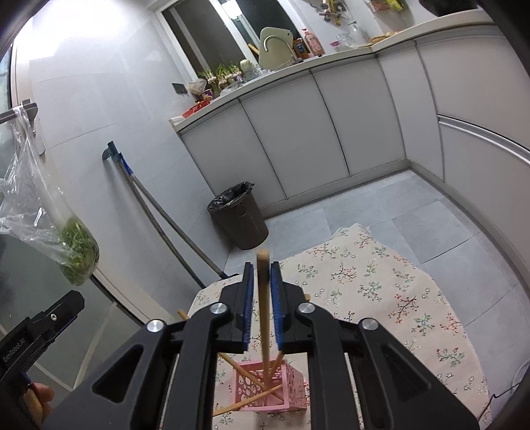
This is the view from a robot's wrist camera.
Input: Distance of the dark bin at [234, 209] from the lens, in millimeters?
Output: It's about 990 mm away.
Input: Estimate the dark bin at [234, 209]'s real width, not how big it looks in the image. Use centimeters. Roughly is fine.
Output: Roughly 23 cm.
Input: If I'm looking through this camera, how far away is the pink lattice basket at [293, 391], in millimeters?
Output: The camera is 192 mm from the pink lattice basket at [293, 391].
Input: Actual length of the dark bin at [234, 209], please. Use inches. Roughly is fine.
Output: About 14 in, I think.
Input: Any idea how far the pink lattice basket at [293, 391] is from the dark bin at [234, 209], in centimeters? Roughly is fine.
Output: Close to 86 cm.
